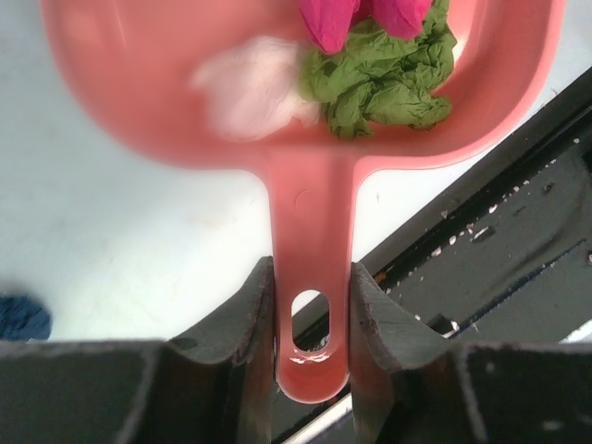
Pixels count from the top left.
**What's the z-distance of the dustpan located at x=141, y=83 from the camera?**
13.0 centimetres.

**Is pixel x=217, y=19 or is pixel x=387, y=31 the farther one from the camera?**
Pixel x=217, y=19.

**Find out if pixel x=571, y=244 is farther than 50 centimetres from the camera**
No.

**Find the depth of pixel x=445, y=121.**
12.9 centimetres.

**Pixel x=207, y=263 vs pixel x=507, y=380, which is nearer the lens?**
Pixel x=507, y=380.

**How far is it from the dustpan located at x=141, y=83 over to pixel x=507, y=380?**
13.2 centimetres.

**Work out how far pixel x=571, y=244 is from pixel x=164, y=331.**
28.8 centimetres.

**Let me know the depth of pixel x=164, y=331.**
28.3 centimetres.

